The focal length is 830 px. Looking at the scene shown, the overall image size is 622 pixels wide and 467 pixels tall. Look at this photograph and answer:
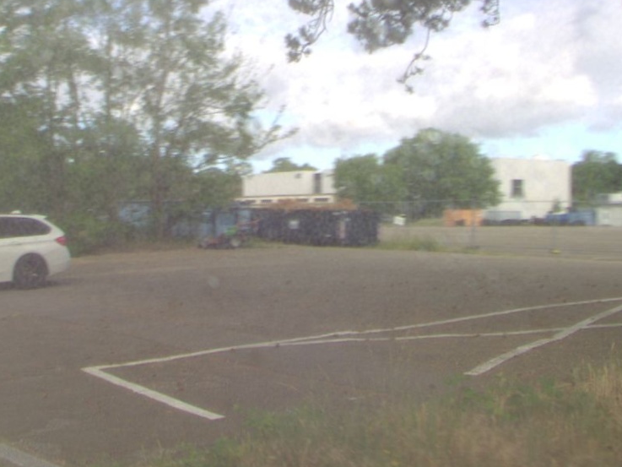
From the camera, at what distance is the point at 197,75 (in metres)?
30.4

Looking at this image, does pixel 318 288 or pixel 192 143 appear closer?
pixel 318 288

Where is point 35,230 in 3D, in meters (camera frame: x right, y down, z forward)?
(-5.32, -0.04, 15.47)

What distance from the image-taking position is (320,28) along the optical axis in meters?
12.5

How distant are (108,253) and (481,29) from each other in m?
15.6

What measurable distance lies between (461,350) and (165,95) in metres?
21.0

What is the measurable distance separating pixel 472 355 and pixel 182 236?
968 inches

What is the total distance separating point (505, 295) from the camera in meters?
13.6

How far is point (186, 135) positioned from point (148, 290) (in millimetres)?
13113

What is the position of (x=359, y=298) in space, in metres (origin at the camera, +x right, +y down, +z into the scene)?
(0.71, 0.98, 13.38)

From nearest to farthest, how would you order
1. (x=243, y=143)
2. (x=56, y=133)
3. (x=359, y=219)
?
1. (x=56, y=133)
2. (x=243, y=143)
3. (x=359, y=219)

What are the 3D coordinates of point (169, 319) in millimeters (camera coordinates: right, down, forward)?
(-1947, 1136, 11220)

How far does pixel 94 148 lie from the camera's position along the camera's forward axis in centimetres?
2749

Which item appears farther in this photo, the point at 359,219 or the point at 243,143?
the point at 359,219

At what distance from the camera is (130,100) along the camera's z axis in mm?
26821

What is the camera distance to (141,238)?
30539 millimetres

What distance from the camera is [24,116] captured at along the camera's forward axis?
22.8 meters

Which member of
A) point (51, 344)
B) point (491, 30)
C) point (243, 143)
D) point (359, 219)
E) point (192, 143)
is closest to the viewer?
point (51, 344)

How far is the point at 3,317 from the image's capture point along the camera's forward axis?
11393mm

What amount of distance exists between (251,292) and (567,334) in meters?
5.83

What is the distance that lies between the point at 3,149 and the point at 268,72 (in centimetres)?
1086

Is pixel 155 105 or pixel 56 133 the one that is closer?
pixel 56 133

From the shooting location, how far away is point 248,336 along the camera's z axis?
985 centimetres
